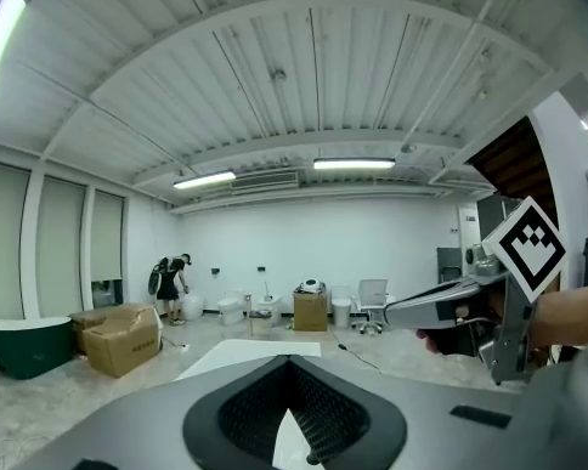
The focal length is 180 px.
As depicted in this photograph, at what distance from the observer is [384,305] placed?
2.641 meters

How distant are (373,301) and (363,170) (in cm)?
242.9

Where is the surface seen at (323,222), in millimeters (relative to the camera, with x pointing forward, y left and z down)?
(3820, -619, -259)

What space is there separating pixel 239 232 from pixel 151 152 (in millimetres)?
2339

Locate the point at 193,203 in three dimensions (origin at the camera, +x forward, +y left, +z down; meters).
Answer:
(3.985, 2.333, -0.793)

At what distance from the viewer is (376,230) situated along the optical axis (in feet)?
12.067

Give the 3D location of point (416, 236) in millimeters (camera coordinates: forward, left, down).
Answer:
(3565, -2613, -35)

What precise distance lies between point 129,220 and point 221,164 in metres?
2.171

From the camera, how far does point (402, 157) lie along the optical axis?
2.825m

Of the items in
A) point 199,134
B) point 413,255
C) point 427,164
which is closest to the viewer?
point 199,134

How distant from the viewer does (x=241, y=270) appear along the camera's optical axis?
392.8 cm

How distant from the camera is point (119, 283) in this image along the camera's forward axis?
8.628 ft

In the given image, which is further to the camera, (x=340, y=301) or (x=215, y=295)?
(x=215, y=295)

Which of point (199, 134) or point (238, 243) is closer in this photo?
point (199, 134)

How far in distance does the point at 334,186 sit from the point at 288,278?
2.099 m

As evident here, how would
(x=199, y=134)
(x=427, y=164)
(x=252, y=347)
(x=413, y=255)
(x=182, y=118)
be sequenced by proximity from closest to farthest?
(x=252, y=347) < (x=182, y=118) < (x=199, y=134) < (x=427, y=164) < (x=413, y=255)

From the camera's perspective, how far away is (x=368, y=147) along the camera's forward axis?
8.928ft

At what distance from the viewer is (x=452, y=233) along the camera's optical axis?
347.0 cm

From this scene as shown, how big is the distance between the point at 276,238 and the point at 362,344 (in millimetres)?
2604

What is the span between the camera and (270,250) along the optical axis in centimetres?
389.4

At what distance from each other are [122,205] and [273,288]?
3631 mm

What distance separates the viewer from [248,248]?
13.001ft
